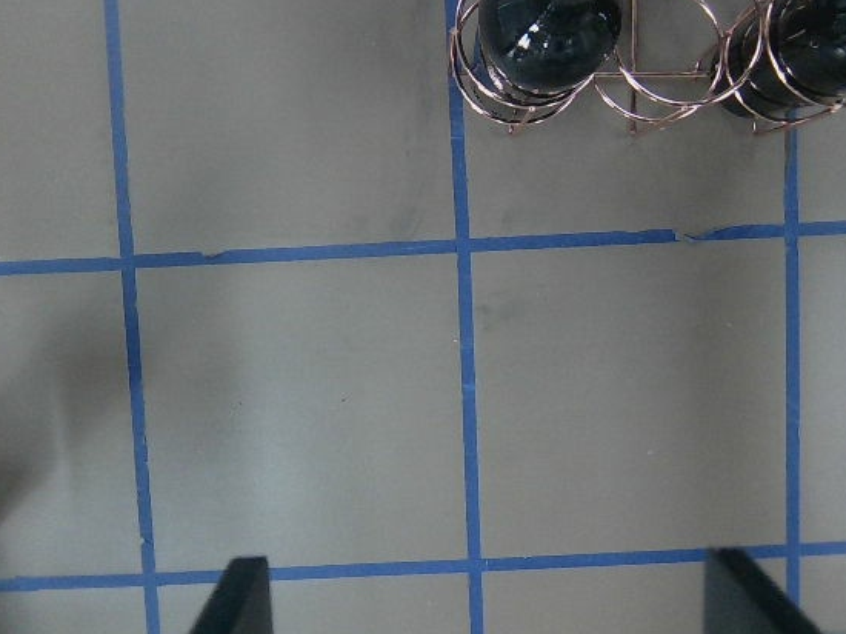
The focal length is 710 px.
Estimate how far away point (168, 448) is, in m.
0.526
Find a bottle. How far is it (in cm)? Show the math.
Pixel: (551, 8)
Edge pixels: (479, 19), (620, 19)
Apparent size = 620 - 479 = 141 px
Physical size ≈ 6.8 cm
Distance from the camera = focal length × physical size / apparent size = 710 × 6.8 / 141 = 34.2 cm
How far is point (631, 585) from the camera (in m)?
0.532
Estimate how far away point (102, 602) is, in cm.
53.4
